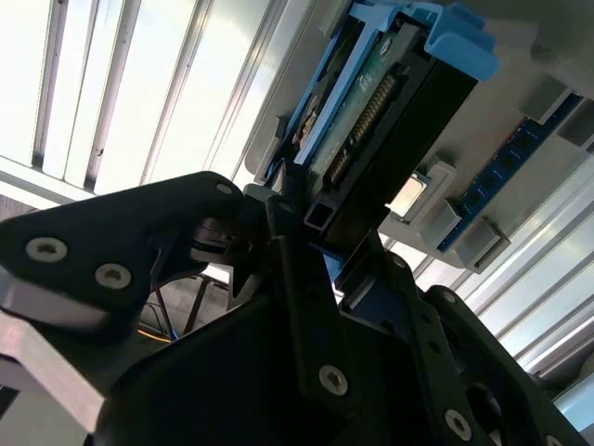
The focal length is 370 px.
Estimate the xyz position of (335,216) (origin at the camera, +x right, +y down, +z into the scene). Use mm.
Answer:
(12, -1, 110)

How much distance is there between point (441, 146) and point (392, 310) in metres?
0.187

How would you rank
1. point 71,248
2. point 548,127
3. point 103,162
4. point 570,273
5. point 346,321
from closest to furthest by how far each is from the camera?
point 71,248
point 346,321
point 548,127
point 103,162
point 570,273

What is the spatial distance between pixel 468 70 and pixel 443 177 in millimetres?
181

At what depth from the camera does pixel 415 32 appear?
0.322 feet

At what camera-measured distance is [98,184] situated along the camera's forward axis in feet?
0.948

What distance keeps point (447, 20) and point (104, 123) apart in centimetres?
25.0

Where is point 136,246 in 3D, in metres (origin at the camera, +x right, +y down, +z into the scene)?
(-0.033, 0.005, 0.076)

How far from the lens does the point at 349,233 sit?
0.113 m

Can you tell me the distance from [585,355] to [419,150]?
409 mm

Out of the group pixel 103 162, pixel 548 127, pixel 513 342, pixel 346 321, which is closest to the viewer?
pixel 346 321

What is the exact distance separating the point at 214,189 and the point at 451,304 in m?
0.080

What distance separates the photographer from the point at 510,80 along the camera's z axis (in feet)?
0.755

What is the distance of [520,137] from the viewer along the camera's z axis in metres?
0.241

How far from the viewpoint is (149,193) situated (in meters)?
0.092

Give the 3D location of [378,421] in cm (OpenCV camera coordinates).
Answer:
(1.6, 3.8, 6.9)

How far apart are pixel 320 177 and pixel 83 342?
8.0 cm

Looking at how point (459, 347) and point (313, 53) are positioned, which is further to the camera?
point (313, 53)

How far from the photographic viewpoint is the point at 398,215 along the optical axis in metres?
0.277

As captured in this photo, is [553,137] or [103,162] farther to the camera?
[103,162]

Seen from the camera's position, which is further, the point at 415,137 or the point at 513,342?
the point at 513,342

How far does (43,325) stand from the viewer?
2.45 inches

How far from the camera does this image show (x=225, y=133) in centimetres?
26.5
